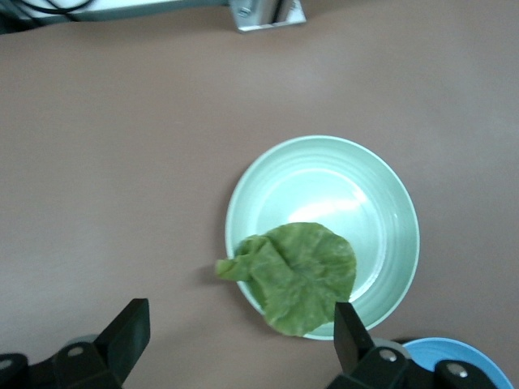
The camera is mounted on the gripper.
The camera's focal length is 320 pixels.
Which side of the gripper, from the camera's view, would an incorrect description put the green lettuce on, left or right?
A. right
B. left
B
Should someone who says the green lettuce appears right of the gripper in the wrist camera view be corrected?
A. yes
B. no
B
